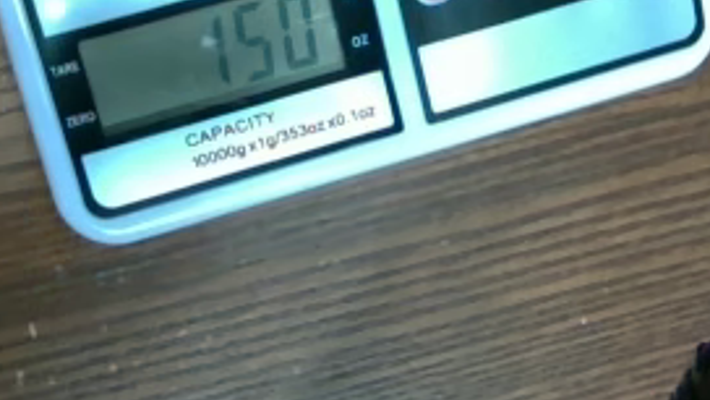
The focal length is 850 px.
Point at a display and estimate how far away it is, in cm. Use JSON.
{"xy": [249, 45], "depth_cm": 17.6}
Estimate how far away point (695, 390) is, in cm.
9.2
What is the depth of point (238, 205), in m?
0.18
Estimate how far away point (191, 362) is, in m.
0.19
